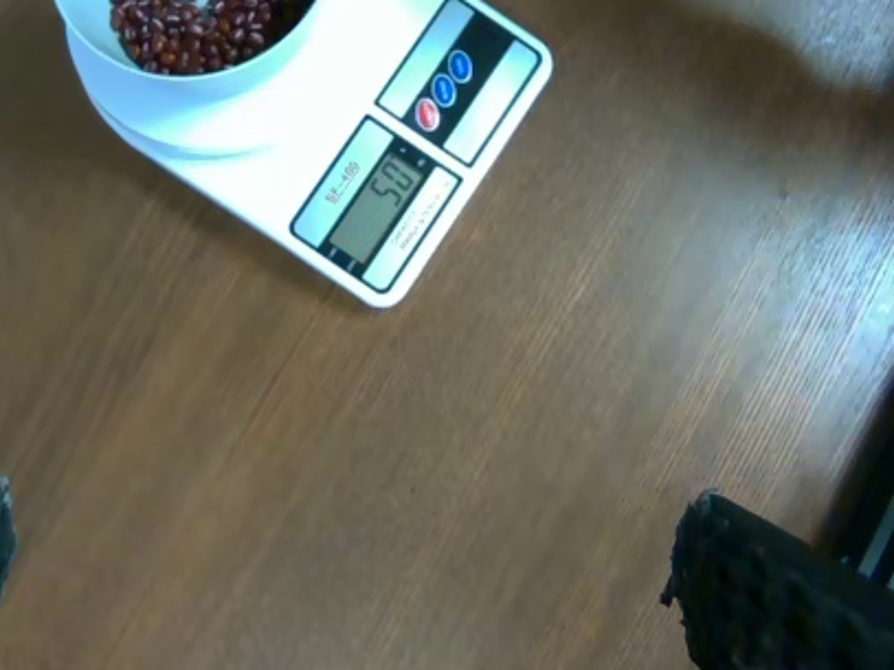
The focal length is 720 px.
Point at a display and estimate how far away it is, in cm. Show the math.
Location: (394, 179)
Edges: (347, 251), (405, 164)
Size in the image = √((405 - 347)² + (251 - 164)²) = 105 px
Real size ≈ 5.0 cm
Depth = focal length · real size / size in the image = 720 · 5.0 / 105 = 34.3 cm
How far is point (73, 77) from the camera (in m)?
0.375
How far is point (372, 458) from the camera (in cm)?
33.7
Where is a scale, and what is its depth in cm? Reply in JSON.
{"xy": [361, 141], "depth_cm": 33.9}
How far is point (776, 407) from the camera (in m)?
0.332
